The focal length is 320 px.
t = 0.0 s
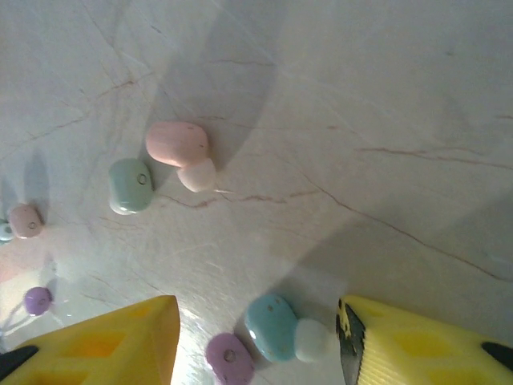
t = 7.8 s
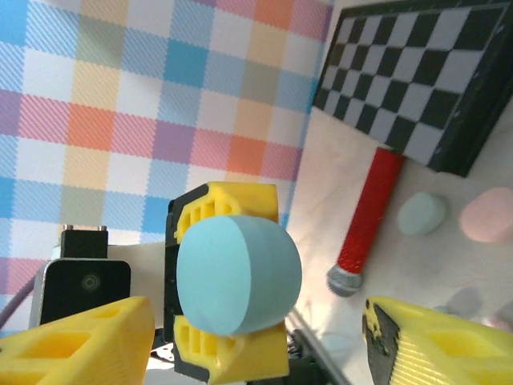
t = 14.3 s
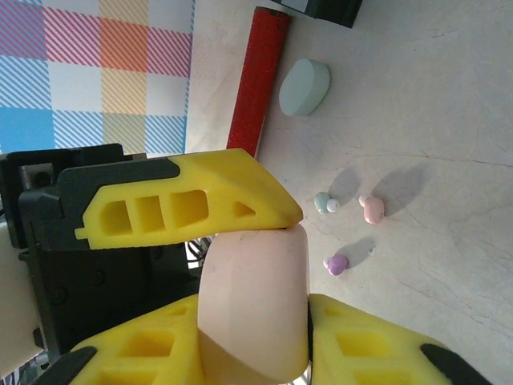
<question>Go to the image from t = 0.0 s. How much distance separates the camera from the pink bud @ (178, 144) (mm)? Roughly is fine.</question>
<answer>97 mm</answer>
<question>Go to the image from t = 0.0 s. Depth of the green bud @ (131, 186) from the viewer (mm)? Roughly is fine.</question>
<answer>119 mm</answer>
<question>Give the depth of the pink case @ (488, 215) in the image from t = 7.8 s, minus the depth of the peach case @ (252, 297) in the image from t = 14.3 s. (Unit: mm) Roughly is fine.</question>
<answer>218 mm</answer>
